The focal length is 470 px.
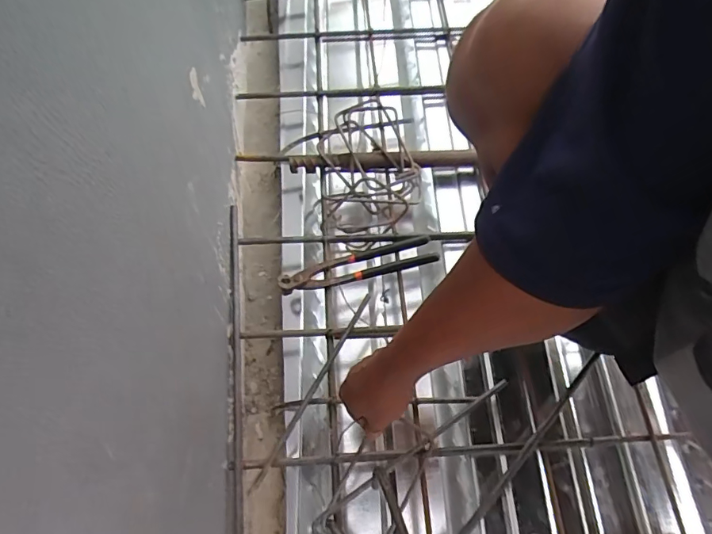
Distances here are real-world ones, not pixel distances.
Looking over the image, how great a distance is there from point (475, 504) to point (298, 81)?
2.806 feet

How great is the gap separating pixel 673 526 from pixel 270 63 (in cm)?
107.1

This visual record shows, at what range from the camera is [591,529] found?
0.594 m

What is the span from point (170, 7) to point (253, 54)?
37.7 centimetres

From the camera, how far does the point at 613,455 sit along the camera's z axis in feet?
2.105

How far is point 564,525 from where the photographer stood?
565 millimetres

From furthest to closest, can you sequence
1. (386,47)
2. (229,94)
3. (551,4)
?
(386,47) > (229,94) > (551,4)

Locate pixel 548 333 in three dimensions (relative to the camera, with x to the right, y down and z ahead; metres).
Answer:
(0.141, 0.049, 0.348)

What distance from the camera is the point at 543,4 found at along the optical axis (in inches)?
12.05

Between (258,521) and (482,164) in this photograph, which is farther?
(258,521)

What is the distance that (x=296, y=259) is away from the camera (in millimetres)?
770

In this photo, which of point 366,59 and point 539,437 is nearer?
point 539,437

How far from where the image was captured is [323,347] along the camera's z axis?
71.3 cm

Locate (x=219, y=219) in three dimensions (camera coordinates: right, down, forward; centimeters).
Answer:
(-17.9, -6.3, 62.1)

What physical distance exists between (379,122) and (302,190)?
0.176 meters

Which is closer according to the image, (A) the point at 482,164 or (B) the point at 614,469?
(A) the point at 482,164

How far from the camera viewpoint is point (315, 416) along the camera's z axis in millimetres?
664

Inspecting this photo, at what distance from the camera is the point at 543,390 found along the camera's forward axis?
0.656 meters

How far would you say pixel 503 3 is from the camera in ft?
1.007

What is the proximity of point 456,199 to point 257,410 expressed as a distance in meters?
0.464

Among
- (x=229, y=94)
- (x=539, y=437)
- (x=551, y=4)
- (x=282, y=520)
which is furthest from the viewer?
(x=229, y=94)

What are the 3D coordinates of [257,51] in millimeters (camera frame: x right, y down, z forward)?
(-205, -448, 987)

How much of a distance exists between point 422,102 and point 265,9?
0.416 metres
